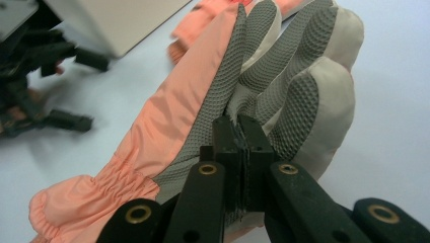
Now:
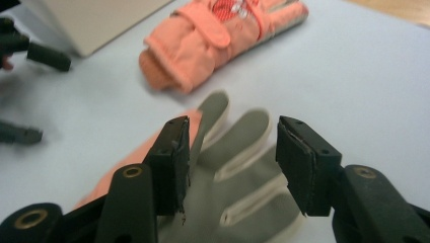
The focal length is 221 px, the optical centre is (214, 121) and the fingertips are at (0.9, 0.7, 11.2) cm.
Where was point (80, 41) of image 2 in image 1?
[115, 43]
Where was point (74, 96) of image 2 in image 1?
[115, 90]
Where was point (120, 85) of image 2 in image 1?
[152, 76]
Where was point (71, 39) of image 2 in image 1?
[108, 43]
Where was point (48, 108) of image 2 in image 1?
[94, 102]
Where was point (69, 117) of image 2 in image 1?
[112, 107]
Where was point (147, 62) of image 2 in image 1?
[176, 52]
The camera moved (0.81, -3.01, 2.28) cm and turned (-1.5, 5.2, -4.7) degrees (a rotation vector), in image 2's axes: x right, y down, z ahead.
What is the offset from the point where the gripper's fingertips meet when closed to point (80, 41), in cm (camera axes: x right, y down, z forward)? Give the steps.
In image 1: (115, 43)
Lens distortion: small
Without the rotation = (115, 43) rotated by (1.5, -5.2, 4.7) degrees = (96, 24)
Parallax in y = 24 − 41 = -17 px
Pixels from centre = 24 − 121 = -97 px
Depth = (focal length × move down − pixels from centre × move ahead) / parallax = (221 × (-3.01) − (-97) × 2.28) / (-17) = (-665.21 − (-221.16)) / (-17) = -444.05 / (-17) = 26.1 cm
Right of the camera ≈ -16.0 cm
Down from the camera ≈ -9.6 cm
From the fingertips = (right, down, depth) − fingertips = (-16.0, -9.6, 26.1) − (0.9, 0.7, 11.2) = (-16.9, -10.3, 14.9) cm
Between the fingers? no
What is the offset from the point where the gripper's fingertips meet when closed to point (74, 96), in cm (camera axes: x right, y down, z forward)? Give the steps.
In image 1: (115, 90)
Lens distortion: small
Without the rotation = (115, 90) rotated by (1.5, -5.2, 4.7) degrees = (93, 73)
Parallax in y = 73 − 96 = -23 px
Pixels from centre = 73 − 121 = -48 px
Depth = (focal length × move down − pixels from centre × move ahead) / parallax = (221 × (-3.01) − (-48) × 2.28) / (-23) = (-665.21 − (-109.44)) / (-23) = -555.77 / (-23) = 24.2 cm
Right of the camera ≈ -15.5 cm
Down from the camera ≈ -2.7 cm
From the fingertips = (right, down, depth) − fingertips = (-15.5, -2.7, 24.2) − (0.9, 0.7, 11.2) = (-16.4, -3.4, 13.0) cm
Between the fingers? no
